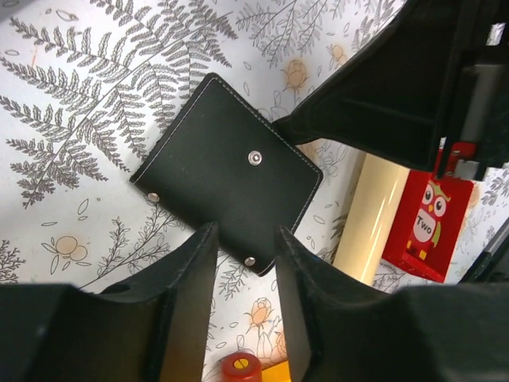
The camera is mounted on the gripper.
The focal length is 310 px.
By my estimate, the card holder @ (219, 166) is eighteen centimetres from the camera.
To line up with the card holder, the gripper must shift left.
